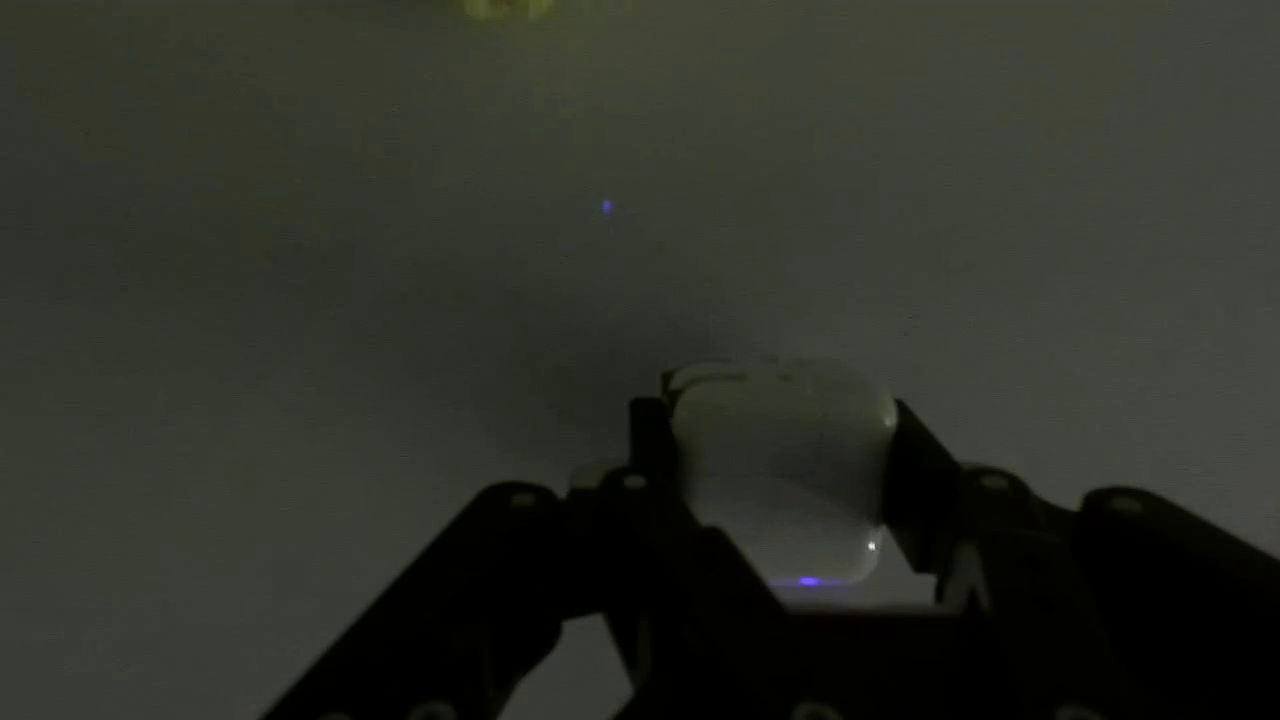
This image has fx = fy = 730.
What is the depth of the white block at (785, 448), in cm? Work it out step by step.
Actual span ≈ 4.8 cm
Opposite edges: (781, 360), (793, 588)
Span in the image = √((793 − 781)² + (588 − 360)²) = 228 px
Depth = focal length × actual span ÷ span in the image = 730 × 4.8 ÷ 228 = 15.4 cm
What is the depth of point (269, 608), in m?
0.207
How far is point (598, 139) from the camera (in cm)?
18.0
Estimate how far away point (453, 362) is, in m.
0.192
